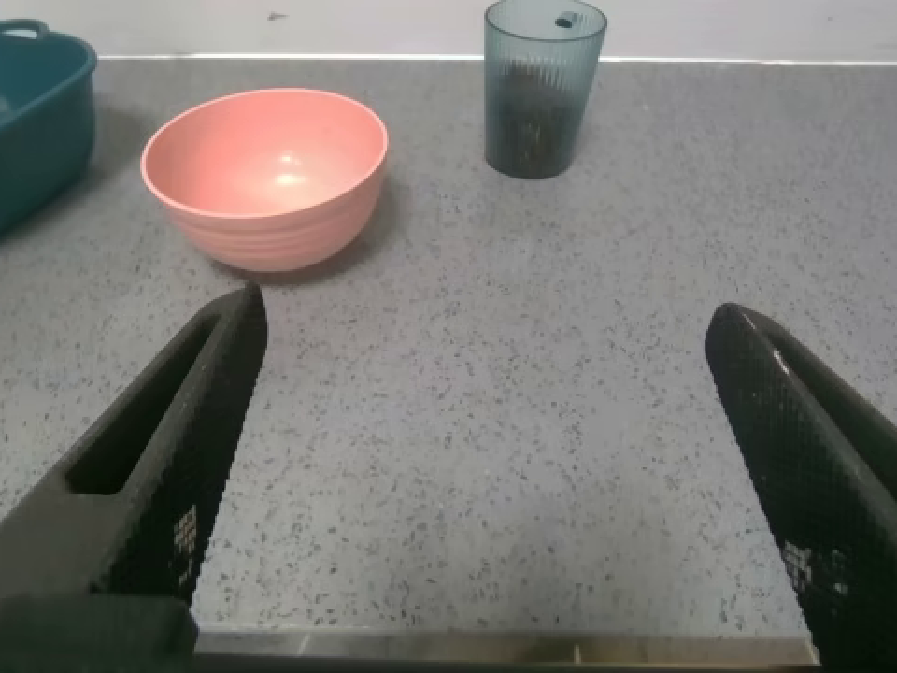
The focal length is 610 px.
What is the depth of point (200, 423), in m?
0.090
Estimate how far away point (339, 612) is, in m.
0.251
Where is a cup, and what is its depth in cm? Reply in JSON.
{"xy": [520, 111], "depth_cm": 42.9}
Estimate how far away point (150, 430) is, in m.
0.088
